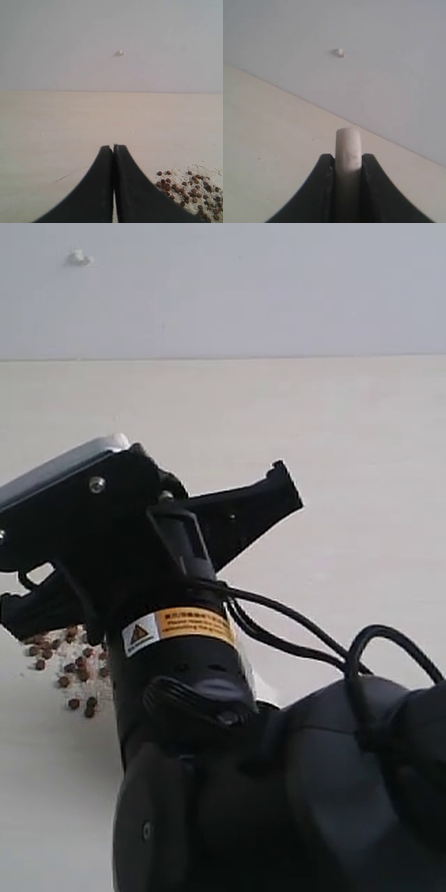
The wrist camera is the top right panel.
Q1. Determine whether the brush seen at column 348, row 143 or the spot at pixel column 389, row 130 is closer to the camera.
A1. brush seen at column 348, row 143

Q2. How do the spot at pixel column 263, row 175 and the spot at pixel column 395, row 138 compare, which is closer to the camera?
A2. spot at pixel column 263, row 175

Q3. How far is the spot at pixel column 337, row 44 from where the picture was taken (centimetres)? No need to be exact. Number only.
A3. 52

